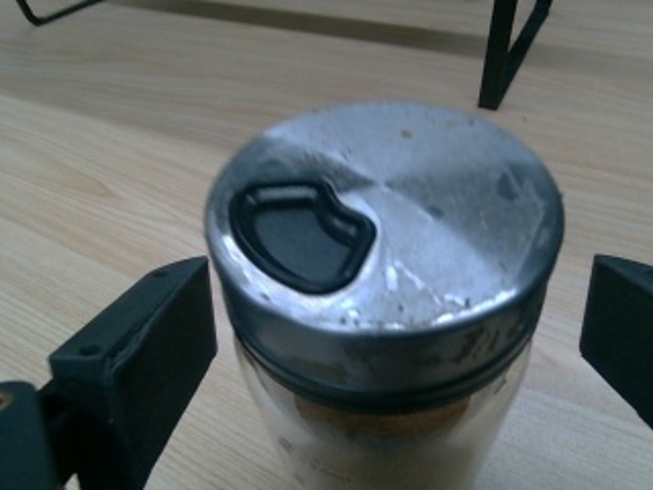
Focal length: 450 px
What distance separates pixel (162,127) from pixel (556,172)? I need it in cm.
24.2
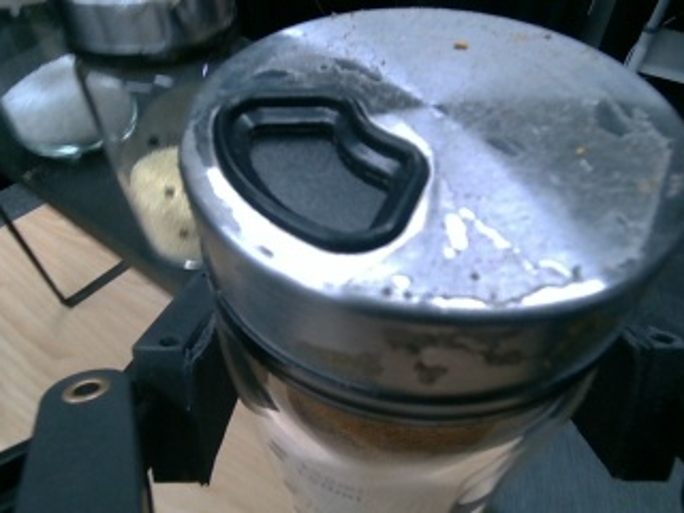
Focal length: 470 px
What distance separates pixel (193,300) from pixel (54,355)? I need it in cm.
42.0
